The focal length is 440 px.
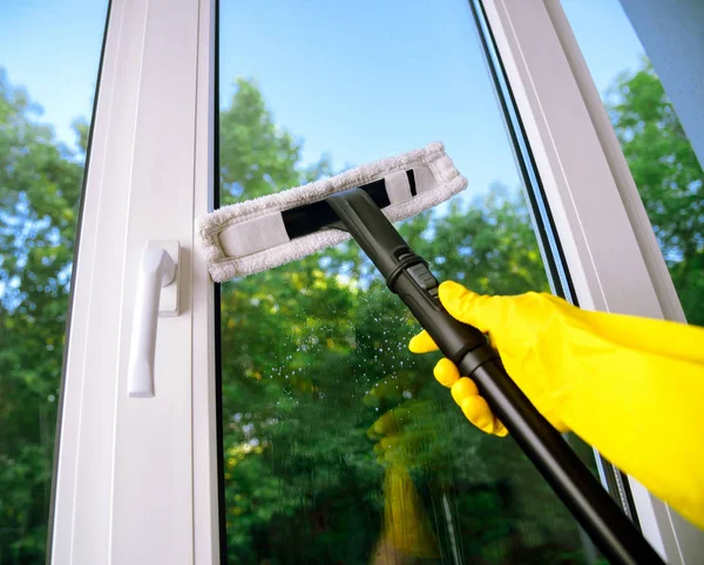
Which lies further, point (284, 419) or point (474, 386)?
point (284, 419)

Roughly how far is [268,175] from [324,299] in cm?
23

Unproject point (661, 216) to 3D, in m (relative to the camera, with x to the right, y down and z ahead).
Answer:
(0.59, -0.13, 0.83)

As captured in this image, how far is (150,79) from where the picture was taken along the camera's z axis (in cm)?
68

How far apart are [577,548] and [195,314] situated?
624 millimetres

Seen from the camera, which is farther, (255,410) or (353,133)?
(353,133)

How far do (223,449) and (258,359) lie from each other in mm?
126

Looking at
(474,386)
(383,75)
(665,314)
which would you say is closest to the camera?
(474,386)

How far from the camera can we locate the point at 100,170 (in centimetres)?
65

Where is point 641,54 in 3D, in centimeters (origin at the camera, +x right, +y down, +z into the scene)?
(63, -50, 95)

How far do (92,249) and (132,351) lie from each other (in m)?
0.24

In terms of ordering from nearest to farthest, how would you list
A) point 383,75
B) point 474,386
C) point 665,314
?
point 474,386, point 665,314, point 383,75

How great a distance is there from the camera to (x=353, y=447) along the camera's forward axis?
2.02ft

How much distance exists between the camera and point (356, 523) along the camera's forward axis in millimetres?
581

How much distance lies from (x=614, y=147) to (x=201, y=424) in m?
0.85

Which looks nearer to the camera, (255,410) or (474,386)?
(474,386)

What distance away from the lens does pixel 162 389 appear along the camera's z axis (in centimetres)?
54

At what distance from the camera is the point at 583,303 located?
70cm

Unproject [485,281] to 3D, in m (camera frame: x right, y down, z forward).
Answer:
(0.23, 0.00, 0.74)

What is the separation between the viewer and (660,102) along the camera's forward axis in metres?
0.92

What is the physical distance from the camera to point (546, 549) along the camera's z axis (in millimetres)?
608

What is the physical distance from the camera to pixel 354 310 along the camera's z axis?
0.68 m

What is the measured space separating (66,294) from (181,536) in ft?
1.16
